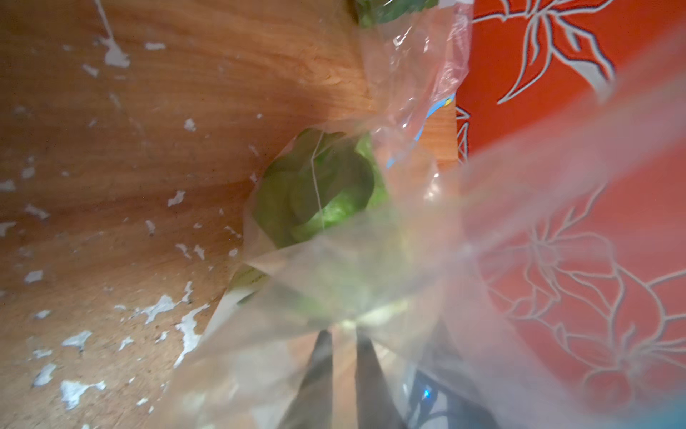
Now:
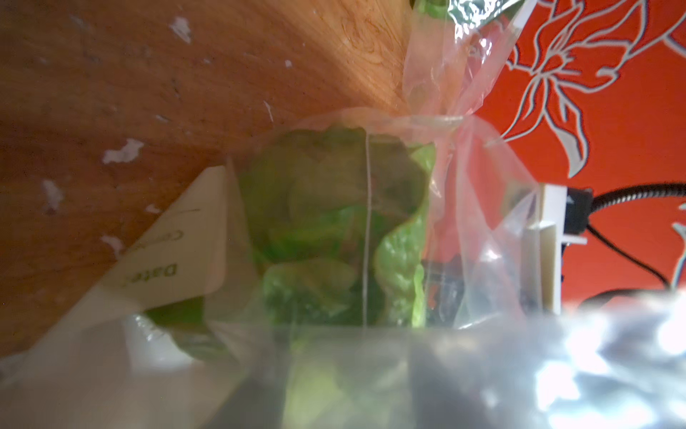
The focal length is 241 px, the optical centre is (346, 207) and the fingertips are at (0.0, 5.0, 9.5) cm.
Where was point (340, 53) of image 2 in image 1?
[299, 91]
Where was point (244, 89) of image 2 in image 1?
[233, 143]
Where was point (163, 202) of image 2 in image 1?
[202, 221]
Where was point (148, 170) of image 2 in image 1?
[190, 205]
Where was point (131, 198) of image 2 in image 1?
[185, 222]
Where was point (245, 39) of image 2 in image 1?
[226, 114]
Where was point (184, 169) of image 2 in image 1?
[208, 199]
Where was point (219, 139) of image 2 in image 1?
[225, 177]
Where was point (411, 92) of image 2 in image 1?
[378, 91]
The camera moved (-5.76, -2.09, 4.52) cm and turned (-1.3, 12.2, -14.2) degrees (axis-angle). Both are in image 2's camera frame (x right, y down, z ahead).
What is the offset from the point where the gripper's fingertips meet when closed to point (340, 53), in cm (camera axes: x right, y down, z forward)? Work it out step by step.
Same point in image 1: (299, 91)
Lens distortion: small
With the camera's turn undone = (299, 91) rotated by (1.3, -12.2, 14.2) degrees = (276, 63)
Parallax in x = 276 - 340 = -64 px
Pixels from centre = 276 - 346 = -70 px
Depth = (focal length × move right - pixels from centre × move ahead) / parallax = (241 × (-5.76) - (-70) × 4.52) / (-64) = (-1388.16 - (-316.4)) / (-64) = -1071.76 / (-64) = 16.7 cm
Right of the camera ≈ -0.4 cm
Down from the camera ≈ -10.0 cm
Offset = (right, down, depth) - fingertips = (-0.4, -10.0, 16.7) - (0.0, 5.0, 9.5) = (-0.4, -15.0, 7.2) cm
Between the fingers? no
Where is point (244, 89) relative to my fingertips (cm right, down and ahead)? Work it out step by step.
Same point in image 1: (233, 143)
Lens distortion: small
With the camera's turn undone = (233, 143) rotated by (1.3, -12.2, 14.2) degrees = (186, 92)
Parallax in x = 186 - 244 = -58 px
Pixels from centre = 186 - 346 = -160 px
Depth = (focal length × move right - pixels from centre × move ahead) / parallax = (241 × (-5.76) - (-160) × 4.52) / (-58) = (-1388.16 - (-723.2)) / (-58) = -664.96 / (-58) = 11.5 cm
Right of the camera ≈ -4.9 cm
Down from the camera ≈ -5.3 cm
Offset = (right, down, depth) - fingertips = (-4.9, -5.3, 11.5) - (0.0, 5.0, 9.5) = (-4.9, -10.3, 2.0) cm
Between the fingers? no
